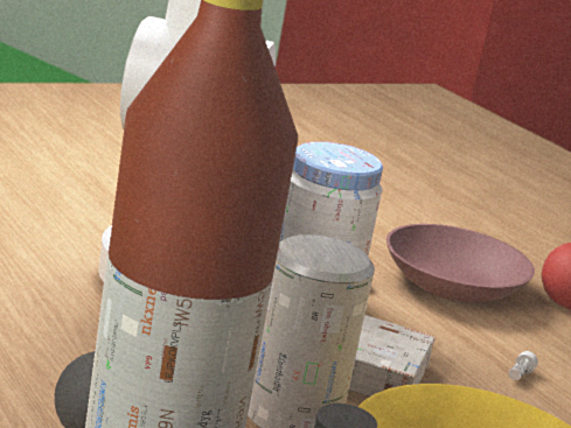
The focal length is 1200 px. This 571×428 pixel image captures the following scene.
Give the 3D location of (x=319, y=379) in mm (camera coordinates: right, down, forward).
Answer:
(21, 105, 759)

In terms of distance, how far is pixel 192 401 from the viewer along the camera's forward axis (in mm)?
616

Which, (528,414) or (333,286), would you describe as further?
(528,414)

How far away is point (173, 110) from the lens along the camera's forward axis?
0.57m

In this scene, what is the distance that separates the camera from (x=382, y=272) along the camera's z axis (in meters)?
1.06

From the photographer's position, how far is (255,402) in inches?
30.73

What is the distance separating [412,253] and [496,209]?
22.2 cm

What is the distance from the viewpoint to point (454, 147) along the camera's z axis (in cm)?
145.8

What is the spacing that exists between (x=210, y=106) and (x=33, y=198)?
551 millimetres

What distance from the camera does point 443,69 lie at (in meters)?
2.19

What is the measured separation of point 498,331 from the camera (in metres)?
0.99

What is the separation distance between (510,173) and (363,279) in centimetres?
69.5

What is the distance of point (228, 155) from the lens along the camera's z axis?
0.57 meters

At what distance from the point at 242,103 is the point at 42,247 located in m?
0.46

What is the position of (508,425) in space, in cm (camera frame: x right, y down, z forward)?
(15.2, 14.4, 82.2)
